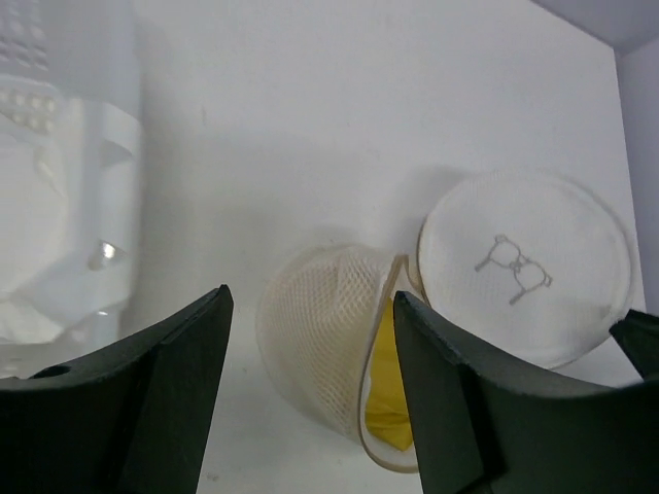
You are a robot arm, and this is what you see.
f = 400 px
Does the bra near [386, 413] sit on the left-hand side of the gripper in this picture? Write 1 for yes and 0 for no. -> 0
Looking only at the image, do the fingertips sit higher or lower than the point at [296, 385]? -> higher
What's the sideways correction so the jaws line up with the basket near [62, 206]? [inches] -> 6.8 inches left
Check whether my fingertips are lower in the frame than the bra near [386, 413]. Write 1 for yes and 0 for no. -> 0
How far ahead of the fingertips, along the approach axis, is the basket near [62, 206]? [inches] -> 4.2 inches
